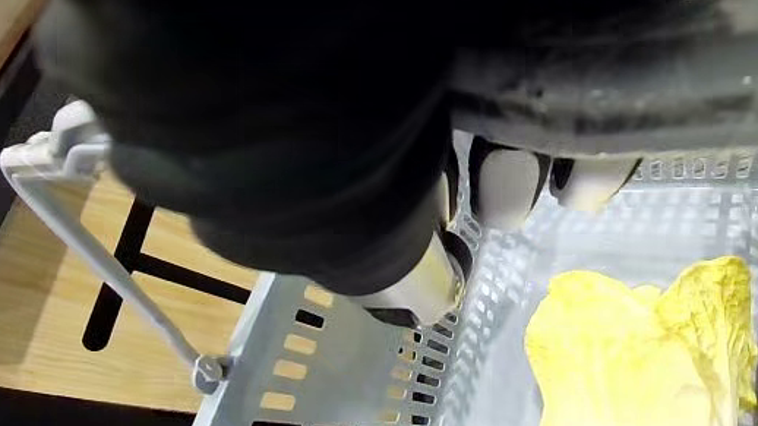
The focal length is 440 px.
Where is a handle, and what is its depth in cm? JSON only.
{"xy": [694, 81], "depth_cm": 4.9}
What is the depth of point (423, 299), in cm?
9.2
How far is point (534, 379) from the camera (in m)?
0.309
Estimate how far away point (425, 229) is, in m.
0.077
